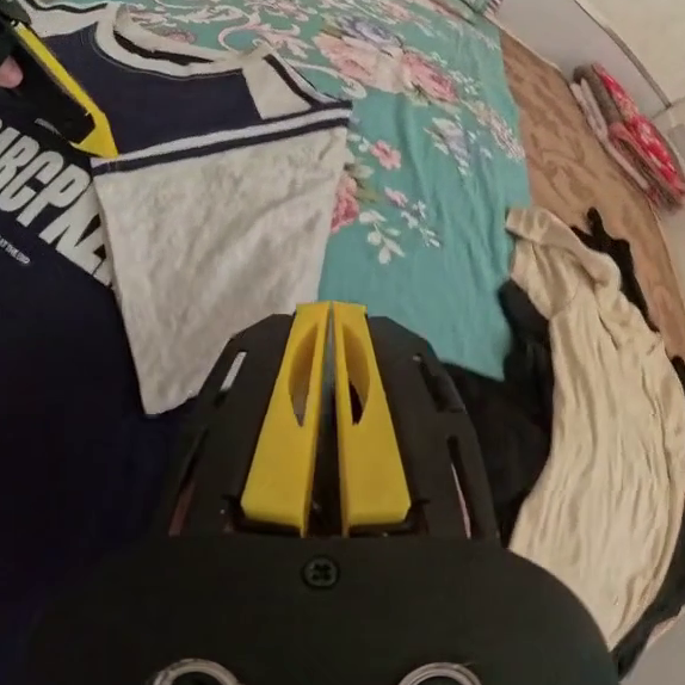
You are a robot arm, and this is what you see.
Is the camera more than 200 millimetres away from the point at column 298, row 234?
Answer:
Yes
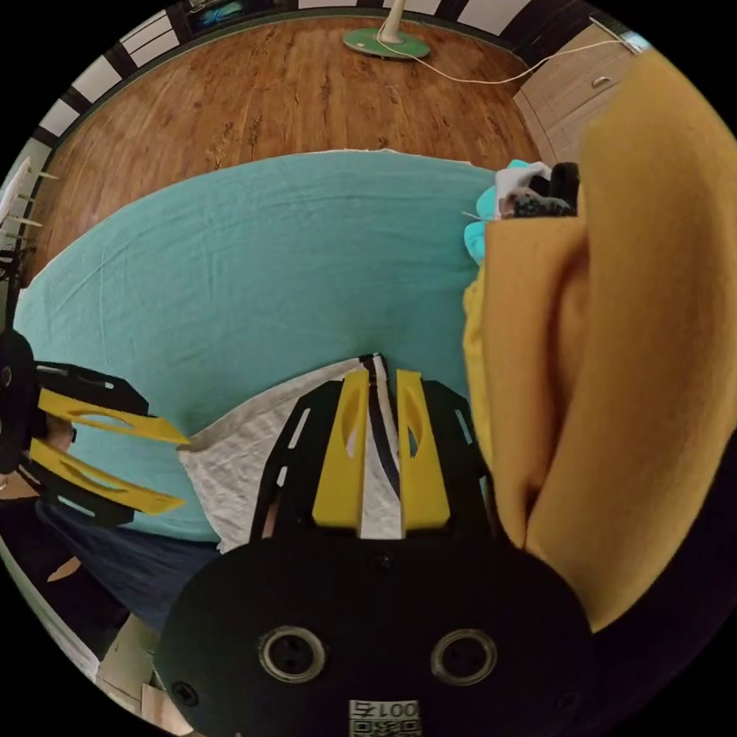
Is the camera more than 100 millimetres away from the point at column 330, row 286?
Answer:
Yes
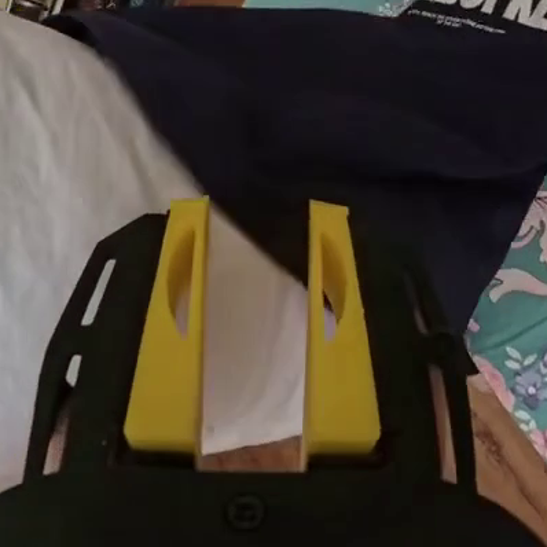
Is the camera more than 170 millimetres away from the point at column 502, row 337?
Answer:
Yes
